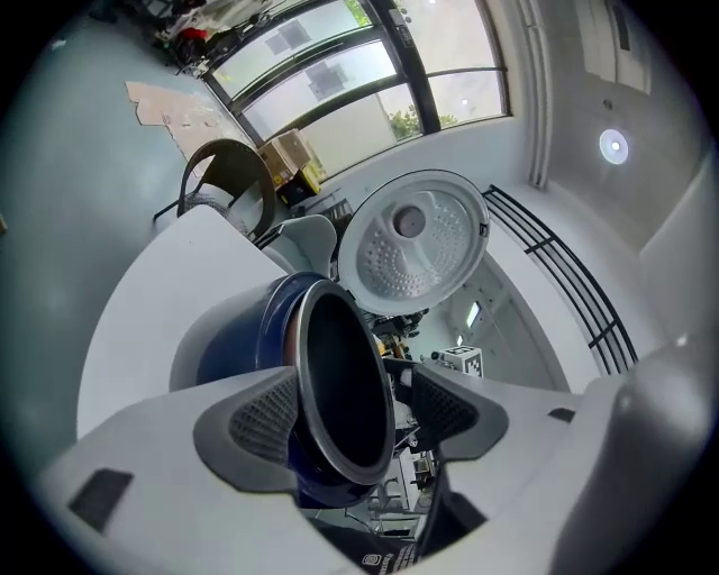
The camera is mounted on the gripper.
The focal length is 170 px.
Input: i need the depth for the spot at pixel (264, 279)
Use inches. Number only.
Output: 16.2
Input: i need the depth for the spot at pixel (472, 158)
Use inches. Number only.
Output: 98.2
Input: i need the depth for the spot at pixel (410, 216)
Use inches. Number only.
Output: 8.8
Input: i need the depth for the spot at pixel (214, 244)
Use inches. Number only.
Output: 12.0
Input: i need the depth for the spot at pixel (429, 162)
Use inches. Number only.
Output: 99.9
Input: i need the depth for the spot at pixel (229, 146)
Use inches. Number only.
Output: 22.1
